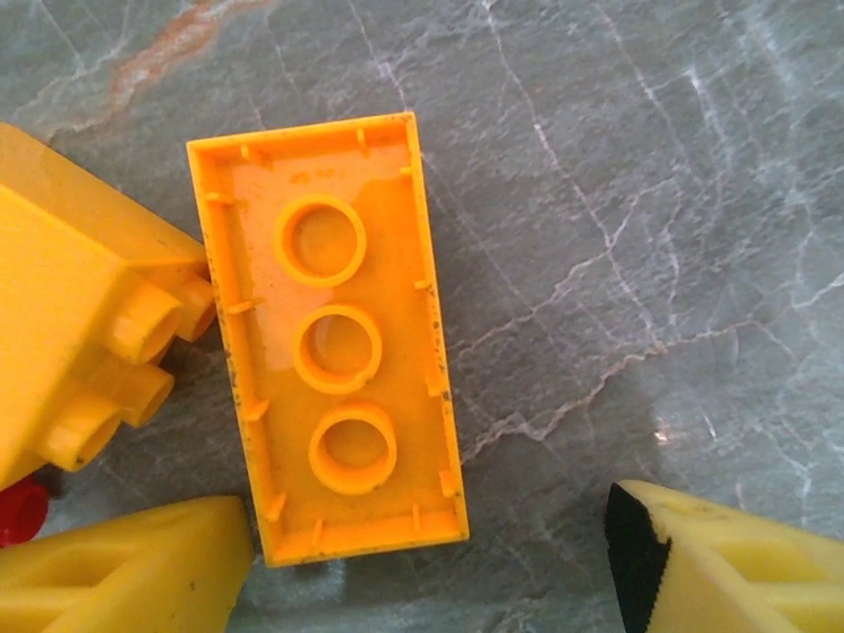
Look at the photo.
1. Depth estimate for the orange-yellow lego located at (314, 211), please.
7.7 cm
2. Am I right that the orange-yellow lego located at (314, 211) is wider than 6.5 cm?
nope
3. Work out how long the orange-yellow lego located at (314, 211) is.
6.4 cm
